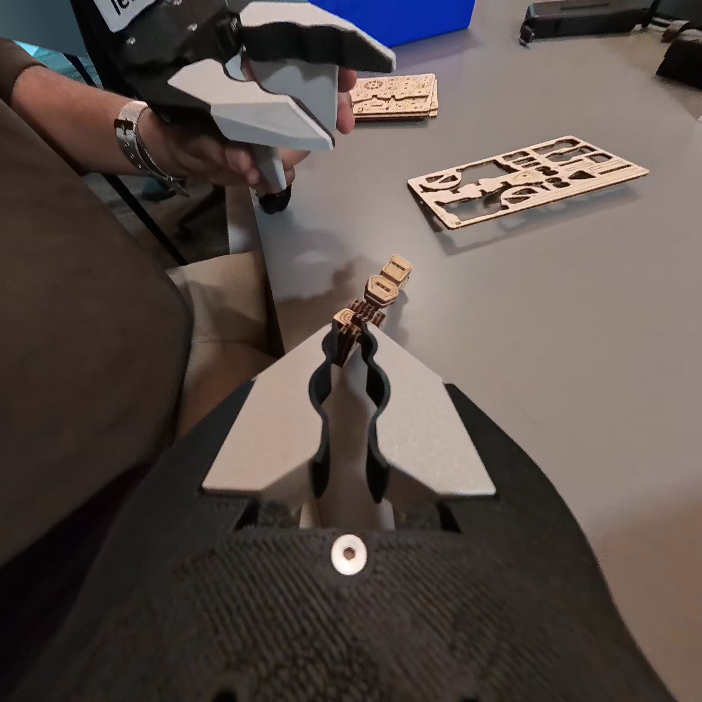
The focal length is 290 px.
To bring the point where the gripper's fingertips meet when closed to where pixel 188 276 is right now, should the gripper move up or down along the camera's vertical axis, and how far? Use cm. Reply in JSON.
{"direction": "up", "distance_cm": 7.7}

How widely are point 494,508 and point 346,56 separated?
21.0 cm

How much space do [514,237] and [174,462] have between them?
10.29 inches

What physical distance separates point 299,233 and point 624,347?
24.9cm

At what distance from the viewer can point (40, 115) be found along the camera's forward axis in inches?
10.29

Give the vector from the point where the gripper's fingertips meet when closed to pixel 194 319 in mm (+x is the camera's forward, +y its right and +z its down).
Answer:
(156, -164, -19)

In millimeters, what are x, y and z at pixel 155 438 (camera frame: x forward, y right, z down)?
(209, -139, 62)

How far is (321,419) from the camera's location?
8.1 centimetres

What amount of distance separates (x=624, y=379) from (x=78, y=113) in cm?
45.9

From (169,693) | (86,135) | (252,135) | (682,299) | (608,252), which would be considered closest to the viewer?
(169,693)

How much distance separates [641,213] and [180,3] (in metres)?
0.347

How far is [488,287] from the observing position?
210 mm

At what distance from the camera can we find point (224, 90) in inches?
5.78

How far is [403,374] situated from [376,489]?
3.6 centimetres

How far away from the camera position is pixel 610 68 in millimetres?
344

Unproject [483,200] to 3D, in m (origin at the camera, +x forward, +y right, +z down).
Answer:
(0.256, 0.115, -0.131)

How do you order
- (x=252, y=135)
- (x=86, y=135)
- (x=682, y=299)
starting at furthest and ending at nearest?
(x=86, y=135) → (x=682, y=299) → (x=252, y=135)

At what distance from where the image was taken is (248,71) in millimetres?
191

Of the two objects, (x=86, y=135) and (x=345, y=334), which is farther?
(x=86, y=135)

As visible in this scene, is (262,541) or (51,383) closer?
(262,541)

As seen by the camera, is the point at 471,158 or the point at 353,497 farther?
the point at 471,158

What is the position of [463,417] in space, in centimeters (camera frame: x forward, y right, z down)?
(8.2, 3.1, 1.8)

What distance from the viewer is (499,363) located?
0.181 metres

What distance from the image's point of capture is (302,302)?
0.222m

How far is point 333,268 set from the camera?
0.237 m

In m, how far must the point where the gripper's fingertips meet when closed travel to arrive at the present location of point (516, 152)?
0.267

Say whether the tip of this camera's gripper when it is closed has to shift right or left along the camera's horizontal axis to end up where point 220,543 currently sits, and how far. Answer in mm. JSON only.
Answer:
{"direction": "left", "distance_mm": 23}
